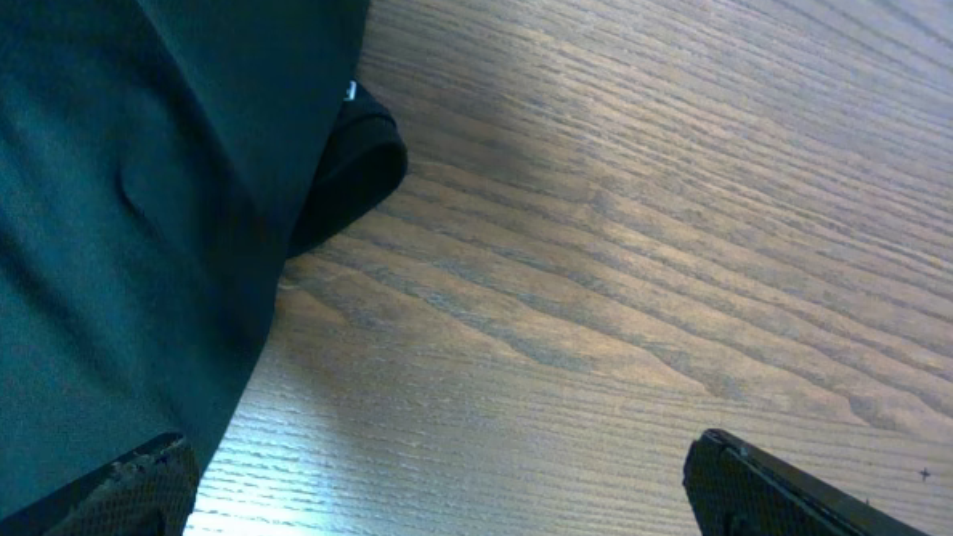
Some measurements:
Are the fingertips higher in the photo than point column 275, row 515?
yes
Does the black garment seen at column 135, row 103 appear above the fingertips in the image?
yes
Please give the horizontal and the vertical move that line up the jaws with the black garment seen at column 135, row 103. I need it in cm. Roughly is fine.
9 centimetres to the left and 5 centimetres up
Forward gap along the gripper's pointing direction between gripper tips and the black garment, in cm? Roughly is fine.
9 centimetres
